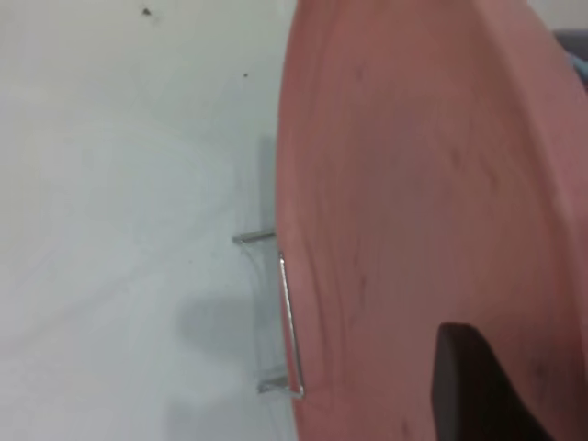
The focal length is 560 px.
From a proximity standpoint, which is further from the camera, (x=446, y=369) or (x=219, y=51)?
(x=219, y=51)

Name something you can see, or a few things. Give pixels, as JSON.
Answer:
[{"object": "plate", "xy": [413, 183]}]

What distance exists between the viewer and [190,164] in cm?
32.9

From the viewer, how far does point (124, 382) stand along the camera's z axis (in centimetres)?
30.8

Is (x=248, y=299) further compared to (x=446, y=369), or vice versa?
(x=248, y=299)

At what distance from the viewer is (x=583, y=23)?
39.4cm

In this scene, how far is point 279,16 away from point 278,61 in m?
0.029

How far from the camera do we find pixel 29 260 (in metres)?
0.306

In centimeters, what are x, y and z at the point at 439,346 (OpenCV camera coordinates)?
(3.3, 2.6, 12.2)

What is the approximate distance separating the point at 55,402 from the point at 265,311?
4.80 inches

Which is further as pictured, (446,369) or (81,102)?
(81,102)

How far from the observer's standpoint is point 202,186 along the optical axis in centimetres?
32.9

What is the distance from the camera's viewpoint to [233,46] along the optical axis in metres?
0.343

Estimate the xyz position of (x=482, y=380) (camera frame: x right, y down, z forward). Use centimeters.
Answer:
(3.4, 2.7, 9.8)

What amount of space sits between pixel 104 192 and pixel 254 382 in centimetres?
13.8

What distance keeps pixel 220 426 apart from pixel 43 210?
155mm

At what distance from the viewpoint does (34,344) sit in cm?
30.1

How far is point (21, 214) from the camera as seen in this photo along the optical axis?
30.8 cm
